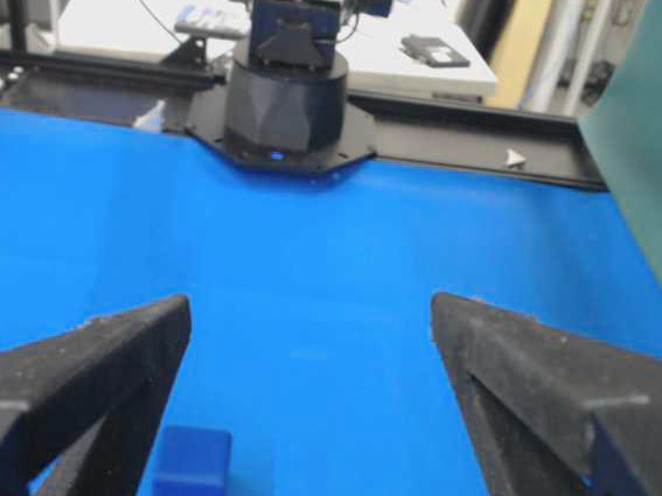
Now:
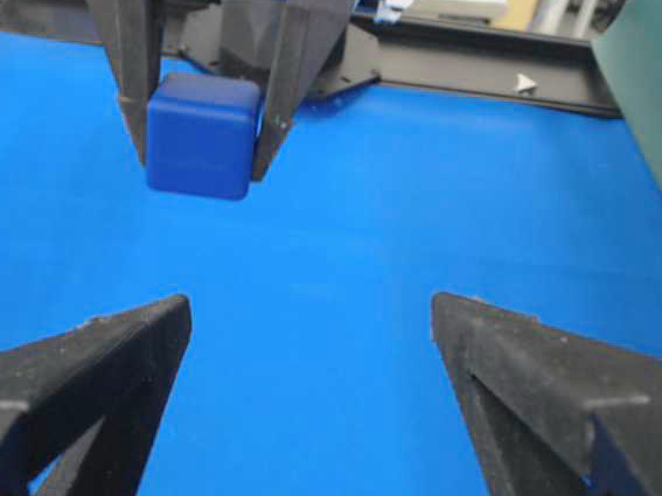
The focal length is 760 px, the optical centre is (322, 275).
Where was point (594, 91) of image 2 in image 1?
[581, 166]
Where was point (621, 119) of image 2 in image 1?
[607, 192]
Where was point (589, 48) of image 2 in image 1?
[575, 125]
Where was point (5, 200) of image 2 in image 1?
[17, 269]
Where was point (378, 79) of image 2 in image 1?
[375, 155]
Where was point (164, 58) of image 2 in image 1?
[170, 136]
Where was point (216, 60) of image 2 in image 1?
[221, 137]
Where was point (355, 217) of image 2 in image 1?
[353, 286]
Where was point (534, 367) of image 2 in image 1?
on the gripper
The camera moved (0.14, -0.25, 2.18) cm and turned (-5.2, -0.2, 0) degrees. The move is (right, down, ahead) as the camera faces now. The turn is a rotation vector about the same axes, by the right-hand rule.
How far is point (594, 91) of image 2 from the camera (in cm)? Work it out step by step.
Match in image 1: (581, 166)
Lens distortion: small
With the camera's turn undone = (581, 166) rotated by (5.2, 0.2, 0) degrees = (589, 94)
Disparity in x = 589 - 594 = -5 px, too small to triangulate
Depth: about 83.3 cm
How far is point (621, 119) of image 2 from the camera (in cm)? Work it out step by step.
Match in image 1: (607, 192)
Lens distortion: small
With the camera's turn undone = (607, 192) rotated by (5.2, 0.2, 0) degrees = (614, 121)
Disparity in x = 614 - 621 = -7 px, too small to triangulate
Depth: about 78.7 cm
